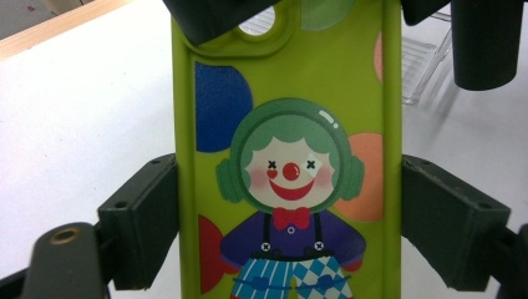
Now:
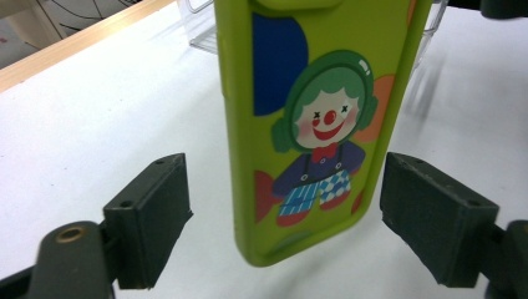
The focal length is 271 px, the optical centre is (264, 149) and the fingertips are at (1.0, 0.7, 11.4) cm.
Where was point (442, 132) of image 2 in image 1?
[463, 134]
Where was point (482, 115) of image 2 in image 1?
[512, 119]
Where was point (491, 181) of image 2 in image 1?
[513, 194]
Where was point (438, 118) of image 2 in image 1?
[461, 119]
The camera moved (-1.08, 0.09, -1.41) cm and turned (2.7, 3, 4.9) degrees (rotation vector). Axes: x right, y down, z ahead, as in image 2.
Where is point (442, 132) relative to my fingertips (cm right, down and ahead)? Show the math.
Match in image 1: (463, 134)
Lens distortion: small
Corrected for the turn = (463, 134) rotated by (-2.7, -3, -4.9) degrees = (440, 131)
Disparity in x = 440 - 442 = -2 px, too small to triangulate
Depth by eye ≈ 23.2 cm
Right of the camera ≈ 15.4 cm
Down from the camera ≈ -1.5 cm
From the fingertips = (right, down, depth) - fingertips = (15.4, -1.5, 23.2) - (1.0, 0.7, 11.4) = (14.4, -2.2, 11.8) cm
Between the fingers? no
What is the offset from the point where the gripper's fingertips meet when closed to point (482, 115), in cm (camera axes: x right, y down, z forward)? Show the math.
Match in image 1: (512, 119)
Lens distortion: small
Corrected for the turn = (512, 119) rotated by (-2.7, -3, -4.9) degrees = (483, 113)
Disparity in y = 113 - 115 = -2 px, too small to triangulate
Depth by eye ≈ 24.2 cm
Right of the camera ≈ 19.7 cm
Down from the camera ≈ -3.1 cm
From the fingertips = (right, down, depth) - fingertips = (19.7, -3.1, 24.2) - (1.0, 0.7, 11.4) = (18.7, -3.8, 12.8) cm
Between the fingers? no
